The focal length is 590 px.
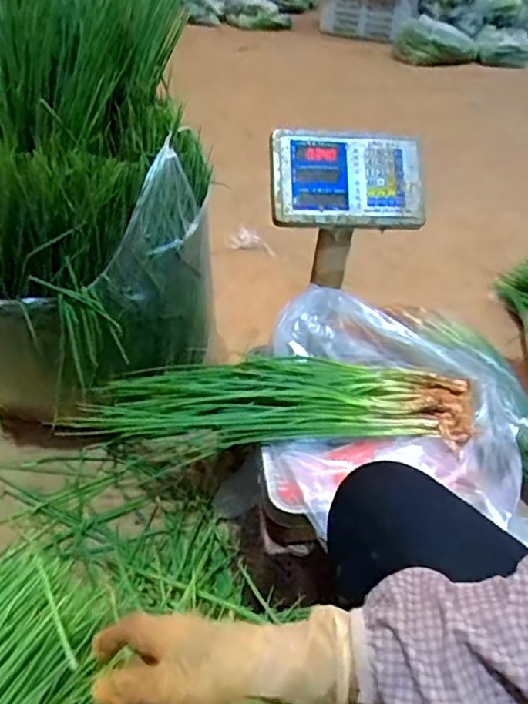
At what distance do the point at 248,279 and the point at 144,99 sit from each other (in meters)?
0.752

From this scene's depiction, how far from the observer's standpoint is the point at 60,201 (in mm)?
733

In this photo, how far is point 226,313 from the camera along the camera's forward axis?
1.358 metres

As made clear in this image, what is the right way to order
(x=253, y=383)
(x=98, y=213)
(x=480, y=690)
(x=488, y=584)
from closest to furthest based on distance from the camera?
(x=480, y=690)
(x=488, y=584)
(x=98, y=213)
(x=253, y=383)

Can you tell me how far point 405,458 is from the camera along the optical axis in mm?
761

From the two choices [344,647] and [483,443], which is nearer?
[344,647]

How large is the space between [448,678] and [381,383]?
0.548 m

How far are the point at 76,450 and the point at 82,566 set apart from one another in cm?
23.0

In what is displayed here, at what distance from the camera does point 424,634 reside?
366 mm

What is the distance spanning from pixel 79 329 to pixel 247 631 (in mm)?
535

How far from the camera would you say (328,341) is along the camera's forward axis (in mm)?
930

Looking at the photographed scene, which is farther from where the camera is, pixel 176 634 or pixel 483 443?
pixel 483 443

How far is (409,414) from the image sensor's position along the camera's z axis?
0.839 metres

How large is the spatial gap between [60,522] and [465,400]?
66.1 cm

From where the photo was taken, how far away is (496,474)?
2.561ft

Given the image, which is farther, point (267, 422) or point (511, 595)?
point (267, 422)

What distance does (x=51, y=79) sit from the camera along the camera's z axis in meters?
0.765

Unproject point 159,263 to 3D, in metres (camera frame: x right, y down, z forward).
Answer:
(-0.152, -0.130, 0.864)

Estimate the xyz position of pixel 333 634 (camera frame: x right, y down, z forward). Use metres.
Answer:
(0.044, 0.181, 0.381)

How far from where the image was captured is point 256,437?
809 mm

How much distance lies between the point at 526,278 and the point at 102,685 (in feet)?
3.300

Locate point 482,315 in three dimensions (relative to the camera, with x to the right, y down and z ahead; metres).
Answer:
(0.610, -0.102, 1.642)

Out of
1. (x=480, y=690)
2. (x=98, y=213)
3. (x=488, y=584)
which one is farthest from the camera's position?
(x=98, y=213)
